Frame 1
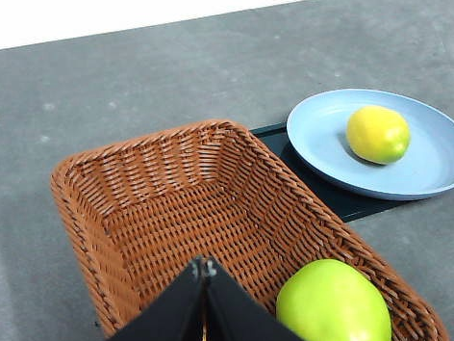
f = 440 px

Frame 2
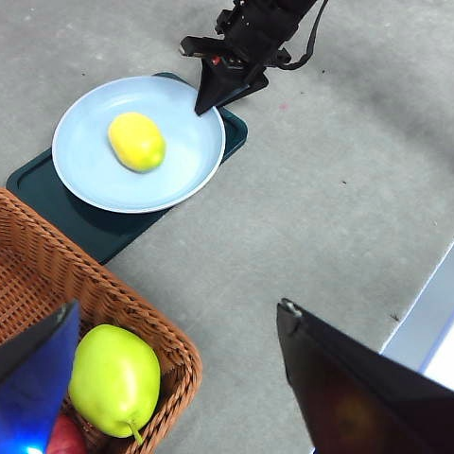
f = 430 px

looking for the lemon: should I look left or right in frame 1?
right

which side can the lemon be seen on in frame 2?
left

